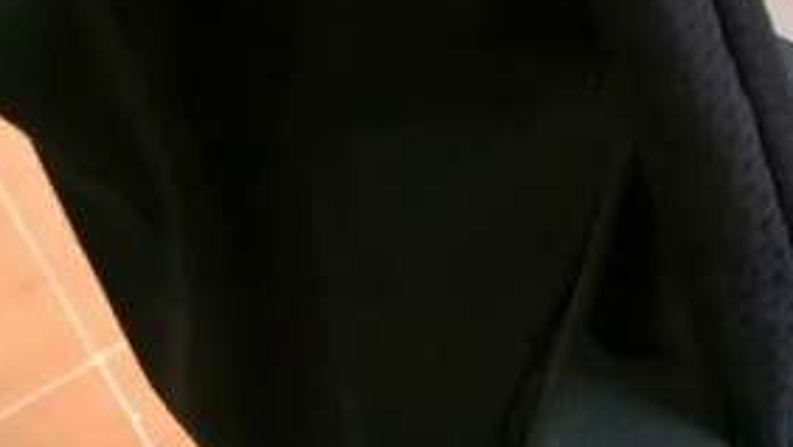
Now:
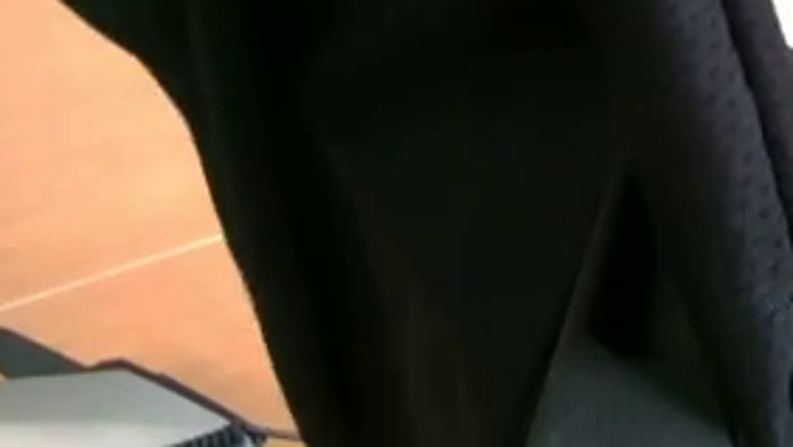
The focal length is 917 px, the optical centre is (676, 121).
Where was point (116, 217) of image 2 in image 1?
out of view
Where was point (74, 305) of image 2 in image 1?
out of view
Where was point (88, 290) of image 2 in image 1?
out of view
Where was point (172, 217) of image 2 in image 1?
out of view
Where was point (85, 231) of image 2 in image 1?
out of view
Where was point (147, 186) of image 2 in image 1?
out of view
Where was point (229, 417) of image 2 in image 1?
out of view
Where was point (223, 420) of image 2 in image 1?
out of view
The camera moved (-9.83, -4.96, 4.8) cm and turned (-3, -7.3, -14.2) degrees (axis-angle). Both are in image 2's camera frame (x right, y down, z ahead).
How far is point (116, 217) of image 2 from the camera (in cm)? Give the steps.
In image 1: out of view, so can't triangulate
Depth by eye ≈ 107.6 cm
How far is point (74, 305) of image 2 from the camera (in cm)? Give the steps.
In image 1: out of view, so can't triangulate
Depth by eye ≈ 101.7 cm
